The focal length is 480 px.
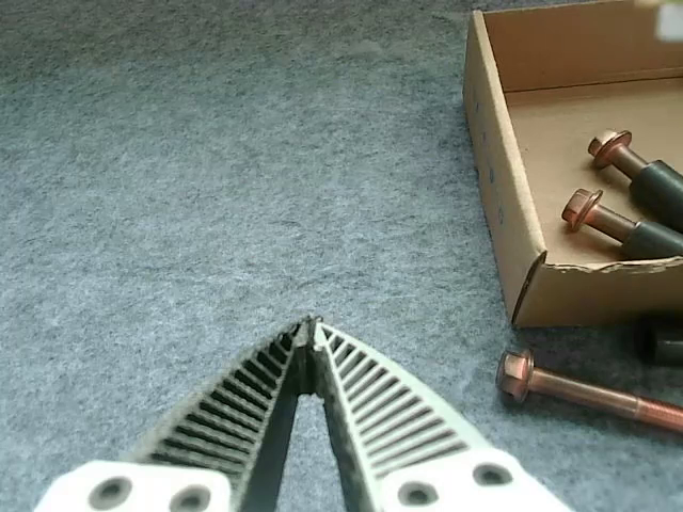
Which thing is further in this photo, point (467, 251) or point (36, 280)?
point (36, 280)

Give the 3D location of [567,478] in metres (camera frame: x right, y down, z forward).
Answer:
(0.077, 0.076, 0.165)

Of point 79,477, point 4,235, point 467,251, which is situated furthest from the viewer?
point 4,235

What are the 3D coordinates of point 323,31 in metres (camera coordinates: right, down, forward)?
(-0.012, -0.162, 0.349)

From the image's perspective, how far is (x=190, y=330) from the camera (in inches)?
8.61

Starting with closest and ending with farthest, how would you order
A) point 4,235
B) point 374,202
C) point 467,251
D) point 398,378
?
point 398,378 → point 467,251 → point 374,202 → point 4,235

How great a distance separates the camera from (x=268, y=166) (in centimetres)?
27.5

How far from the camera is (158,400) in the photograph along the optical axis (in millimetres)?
201

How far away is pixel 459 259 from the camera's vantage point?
0.728 ft

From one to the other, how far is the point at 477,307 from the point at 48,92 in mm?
341

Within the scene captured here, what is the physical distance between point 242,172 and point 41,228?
11.7cm

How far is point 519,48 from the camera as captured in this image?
0.255 meters

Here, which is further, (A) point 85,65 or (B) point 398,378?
(A) point 85,65

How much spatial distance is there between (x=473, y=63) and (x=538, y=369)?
0.153 meters

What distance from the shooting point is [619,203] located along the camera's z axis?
225mm

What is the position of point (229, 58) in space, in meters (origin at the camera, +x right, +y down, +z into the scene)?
(-0.079, -0.142, 0.347)

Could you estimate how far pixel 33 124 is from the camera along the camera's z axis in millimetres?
333

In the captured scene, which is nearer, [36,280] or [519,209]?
[519,209]

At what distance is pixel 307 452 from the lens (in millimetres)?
181

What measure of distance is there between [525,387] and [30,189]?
0.965ft

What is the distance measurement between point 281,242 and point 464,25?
0.688ft

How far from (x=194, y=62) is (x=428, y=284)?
0.249 meters

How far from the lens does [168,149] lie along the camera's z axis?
296mm
